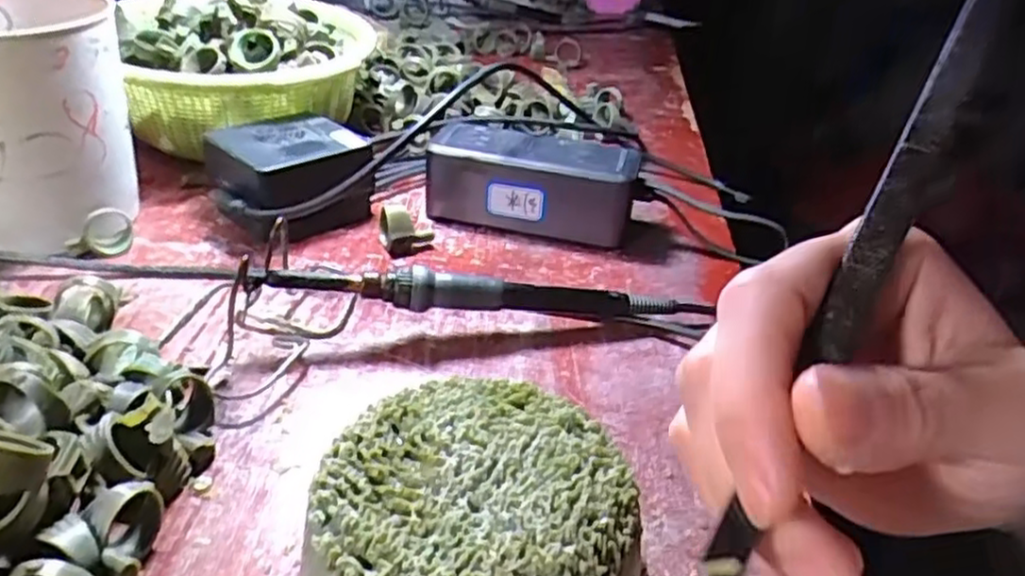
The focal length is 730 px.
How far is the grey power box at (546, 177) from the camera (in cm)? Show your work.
Endpoints: (425, 165), (633, 200)
True span ≈ 13.6 cm
Span in the image = √((633 - 425)² + (200 - 165)²) = 211 px
Depth = focal length · true span / span in the image = 730 · 13.6 / 211 = 47.1 cm
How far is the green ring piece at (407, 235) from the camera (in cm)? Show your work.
Endpoints: (380, 232), (434, 232)
True span ≈ 3.2 cm
Span in the image = 434 - 380 = 54 px
Depth = focal length · true span / span in the image = 730 · 3.2 / 54 = 43.3 cm
